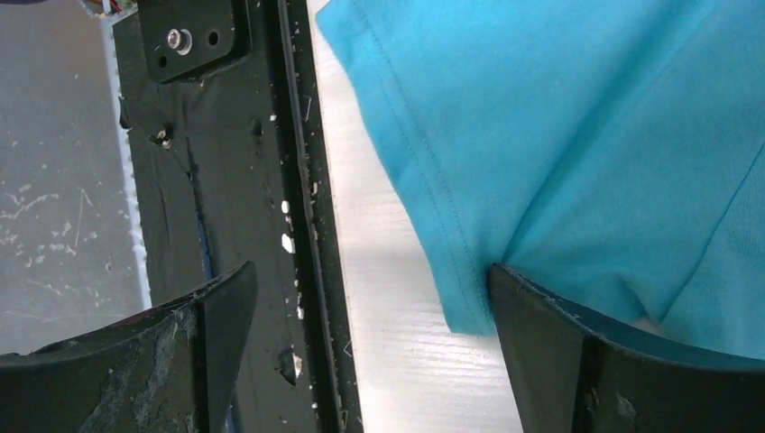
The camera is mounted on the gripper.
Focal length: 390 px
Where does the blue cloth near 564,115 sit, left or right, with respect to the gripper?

Right

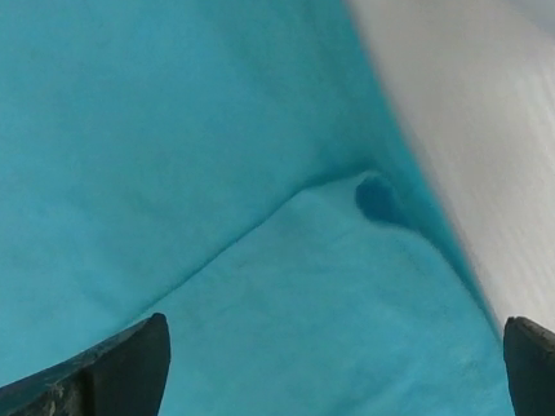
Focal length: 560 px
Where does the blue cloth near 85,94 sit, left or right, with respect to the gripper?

Left

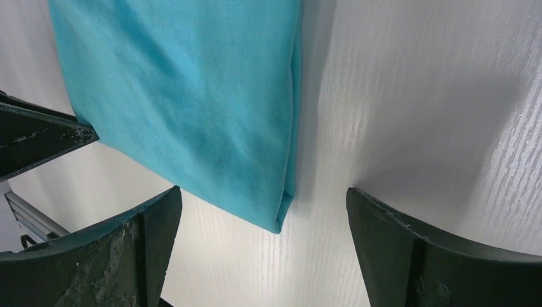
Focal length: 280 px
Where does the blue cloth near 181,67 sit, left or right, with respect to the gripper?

Left

